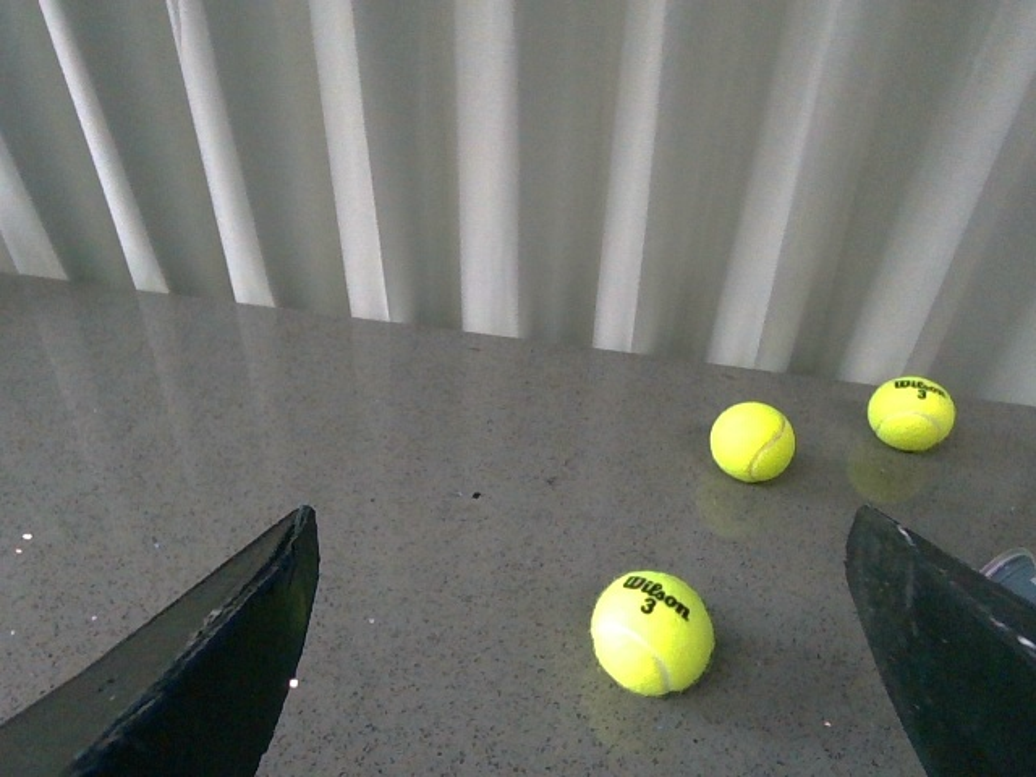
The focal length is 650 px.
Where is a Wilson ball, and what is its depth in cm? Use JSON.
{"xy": [653, 632], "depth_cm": 35.1}
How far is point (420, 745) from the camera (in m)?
0.34
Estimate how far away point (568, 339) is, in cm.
75.4
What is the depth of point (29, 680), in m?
0.37
